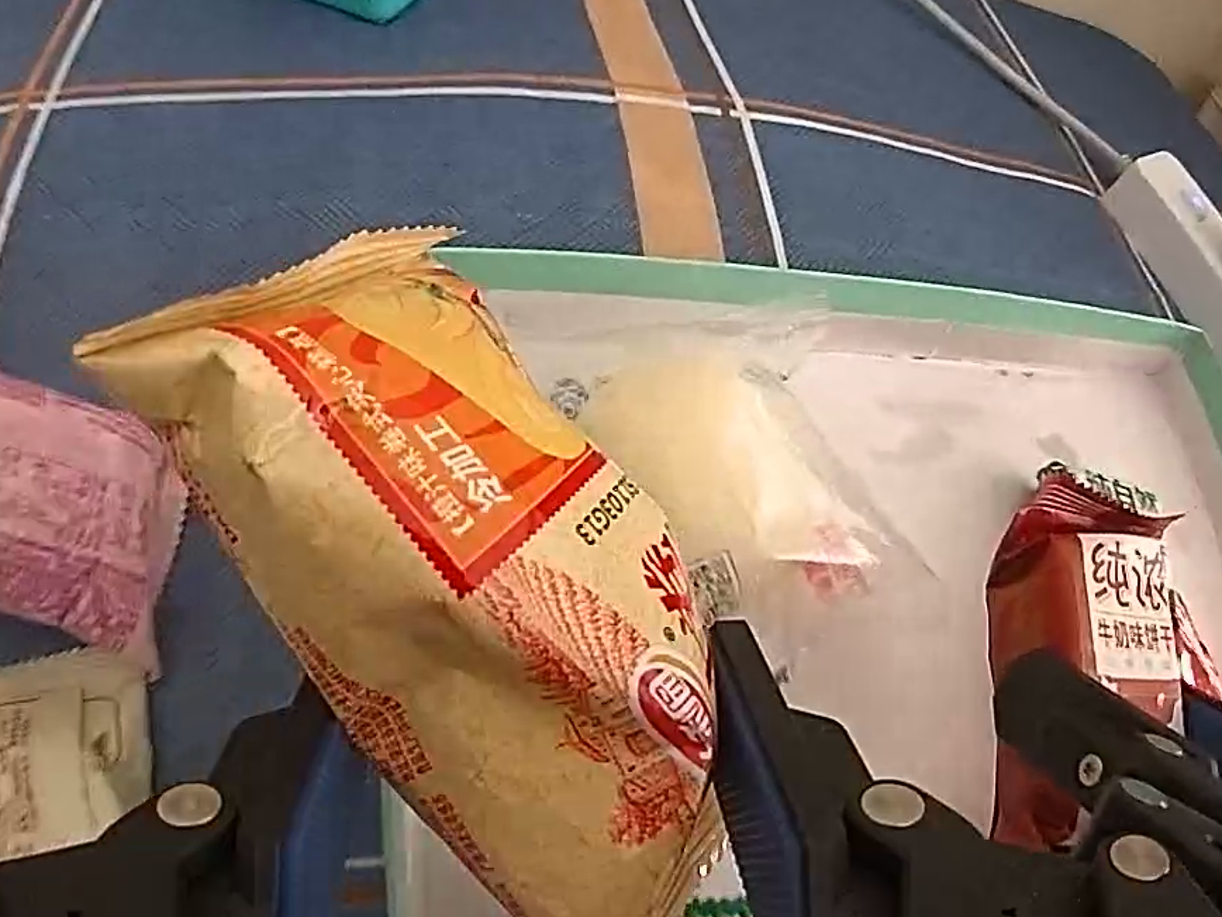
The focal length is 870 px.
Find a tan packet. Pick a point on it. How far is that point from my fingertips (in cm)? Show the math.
Where the fingertips would meet: pixel (528, 647), depth: about 13.1 cm
Tan packet: pixel (482, 595), depth: about 8.4 cm
Forward = object depth - fingertip depth = 8.4 - 13.1 = -4.7 cm
Right of the fingertips: about -0.4 cm
Down from the fingertips: about -1.8 cm
Total distance = sqrt(forward^2 + right^2 + down^2) = sqrt((-4.7)^2 + (-0.4)^2 + (-1.8)^2) = 5.0 cm
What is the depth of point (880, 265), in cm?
26.3
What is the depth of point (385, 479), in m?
0.09
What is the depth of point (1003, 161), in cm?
31.5
